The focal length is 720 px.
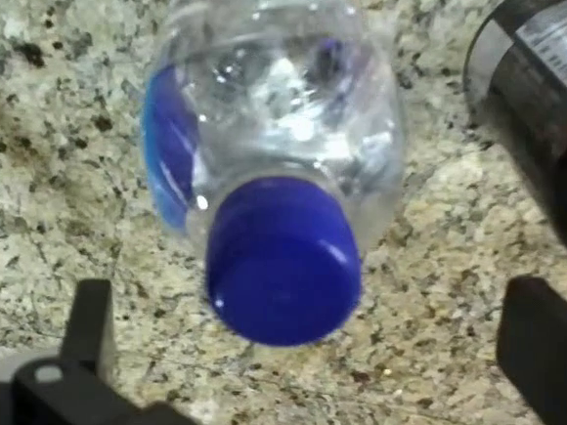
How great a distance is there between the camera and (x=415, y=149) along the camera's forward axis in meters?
0.326

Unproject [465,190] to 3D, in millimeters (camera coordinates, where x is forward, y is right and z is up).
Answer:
(337, 80, 10)

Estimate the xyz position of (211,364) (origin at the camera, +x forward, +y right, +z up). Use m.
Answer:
(0.389, -0.039, -0.084)

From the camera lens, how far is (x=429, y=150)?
0.326 metres

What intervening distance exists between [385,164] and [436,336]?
232 mm

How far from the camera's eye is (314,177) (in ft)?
0.500

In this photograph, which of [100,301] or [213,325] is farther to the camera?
[213,325]

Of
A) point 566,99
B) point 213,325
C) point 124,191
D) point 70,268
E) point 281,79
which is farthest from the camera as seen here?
point 213,325

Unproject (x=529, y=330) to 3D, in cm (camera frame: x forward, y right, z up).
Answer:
(15.7, 5.0, -2.5)

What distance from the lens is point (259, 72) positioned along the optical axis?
0.524 feet

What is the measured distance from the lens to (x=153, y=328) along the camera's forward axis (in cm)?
37.3

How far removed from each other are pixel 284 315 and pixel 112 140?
0.199 meters

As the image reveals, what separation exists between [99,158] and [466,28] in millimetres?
163

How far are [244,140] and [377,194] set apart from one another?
36 millimetres

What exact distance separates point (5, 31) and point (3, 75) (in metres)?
0.019

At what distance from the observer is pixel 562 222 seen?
215 millimetres

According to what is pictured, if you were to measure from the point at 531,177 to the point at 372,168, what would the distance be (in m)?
0.087

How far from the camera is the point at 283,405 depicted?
38.4 cm

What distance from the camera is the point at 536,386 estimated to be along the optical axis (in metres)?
0.154

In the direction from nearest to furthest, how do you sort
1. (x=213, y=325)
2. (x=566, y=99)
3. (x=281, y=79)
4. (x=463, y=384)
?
(x=281, y=79) → (x=566, y=99) → (x=213, y=325) → (x=463, y=384)

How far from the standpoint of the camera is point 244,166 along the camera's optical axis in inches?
6.07

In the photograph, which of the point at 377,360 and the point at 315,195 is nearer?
the point at 315,195

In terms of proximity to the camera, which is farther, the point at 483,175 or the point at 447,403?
the point at 447,403
